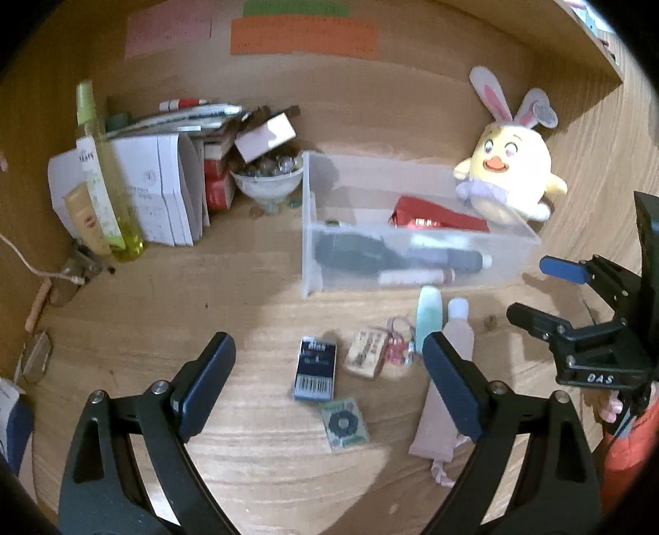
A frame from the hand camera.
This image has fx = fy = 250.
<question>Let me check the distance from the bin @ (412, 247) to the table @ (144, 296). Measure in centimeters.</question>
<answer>Somewhere around 25.9cm.</answer>
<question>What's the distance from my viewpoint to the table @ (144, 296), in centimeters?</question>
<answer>Approximately 20.5cm.</answer>
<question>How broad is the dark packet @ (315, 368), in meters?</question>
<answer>My estimate is 0.027m.</answer>
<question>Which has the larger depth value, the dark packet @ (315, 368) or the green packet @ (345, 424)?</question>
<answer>The dark packet sits farther back.</answer>
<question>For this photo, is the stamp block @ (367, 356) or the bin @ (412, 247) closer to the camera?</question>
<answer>The nearer one is the stamp block.</answer>
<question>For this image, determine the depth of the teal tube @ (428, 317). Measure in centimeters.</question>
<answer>About 20.7cm.</answer>
